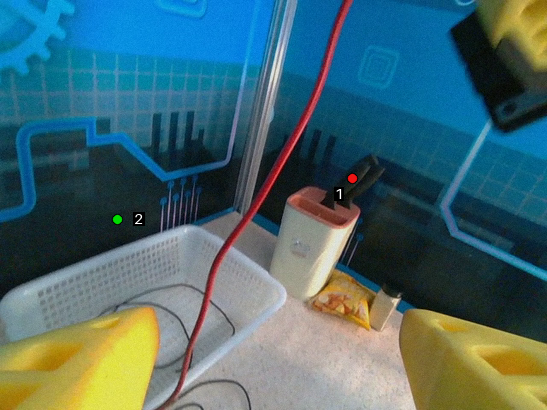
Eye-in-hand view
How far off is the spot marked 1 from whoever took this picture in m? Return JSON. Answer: {"result_m": 0.631}
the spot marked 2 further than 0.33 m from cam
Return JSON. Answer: {"result": true}
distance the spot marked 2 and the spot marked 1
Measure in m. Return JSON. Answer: {"result_m": 0.486}
